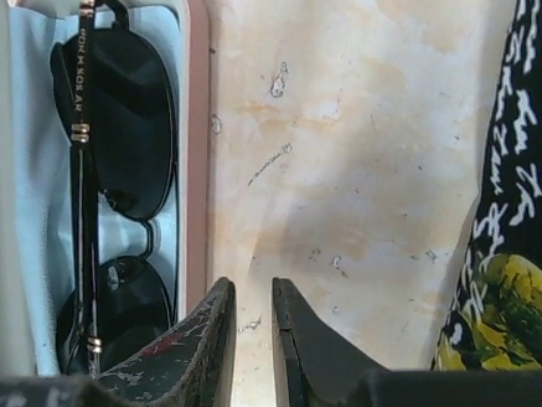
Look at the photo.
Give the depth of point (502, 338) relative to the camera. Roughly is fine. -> 112 mm
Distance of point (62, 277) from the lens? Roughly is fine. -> 171 mm
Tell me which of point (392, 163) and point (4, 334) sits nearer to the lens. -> point (392, 163)
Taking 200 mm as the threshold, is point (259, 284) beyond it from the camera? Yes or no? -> no
